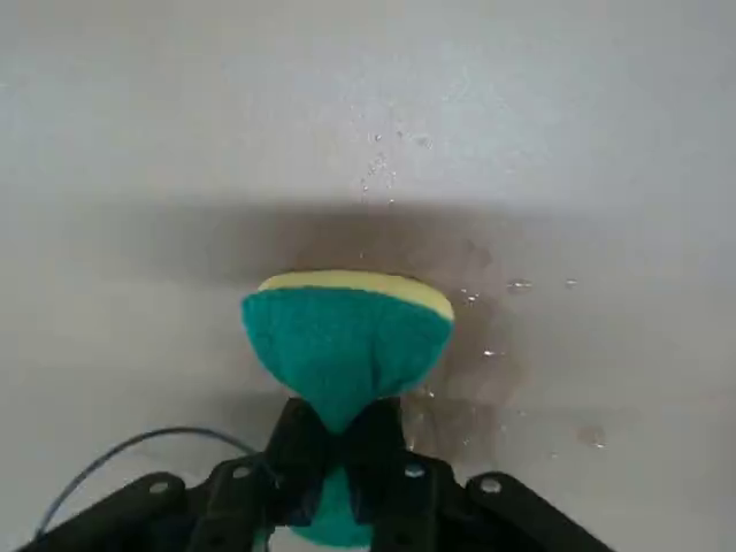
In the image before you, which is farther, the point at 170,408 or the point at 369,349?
the point at 170,408

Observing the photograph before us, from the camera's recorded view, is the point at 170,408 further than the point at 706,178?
Yes

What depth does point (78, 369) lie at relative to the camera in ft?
0.60

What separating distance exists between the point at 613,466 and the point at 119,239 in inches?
8.36

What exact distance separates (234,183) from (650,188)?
0.15 metres

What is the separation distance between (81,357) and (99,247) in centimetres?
4.8

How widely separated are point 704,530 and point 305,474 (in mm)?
174

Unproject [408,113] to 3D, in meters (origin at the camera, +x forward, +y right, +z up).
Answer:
(0.152, 0.013, 0.057)

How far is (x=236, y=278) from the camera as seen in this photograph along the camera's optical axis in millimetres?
169

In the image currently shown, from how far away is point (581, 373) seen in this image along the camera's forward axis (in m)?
0.17

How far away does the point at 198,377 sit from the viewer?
0.18 meters

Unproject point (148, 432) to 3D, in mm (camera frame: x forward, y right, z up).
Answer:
(186, -94, -64)

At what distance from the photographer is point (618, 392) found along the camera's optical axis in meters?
0.17

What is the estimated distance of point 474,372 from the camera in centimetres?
17.0

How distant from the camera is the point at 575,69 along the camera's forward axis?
145 mm

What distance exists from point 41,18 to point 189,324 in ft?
0.39

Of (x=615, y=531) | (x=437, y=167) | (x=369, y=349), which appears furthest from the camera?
(x=615, y=531)

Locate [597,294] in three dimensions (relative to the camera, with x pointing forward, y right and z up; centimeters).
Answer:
(16.1, 8.2, -0.5)

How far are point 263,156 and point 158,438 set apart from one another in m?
0.13

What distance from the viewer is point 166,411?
0.603 ft

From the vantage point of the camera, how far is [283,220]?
16.3 centimetres

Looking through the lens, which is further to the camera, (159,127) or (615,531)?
(615,531)

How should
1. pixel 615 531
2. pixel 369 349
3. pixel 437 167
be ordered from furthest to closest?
pixel 615 531 > pixel 437 167 > pixel 369 349
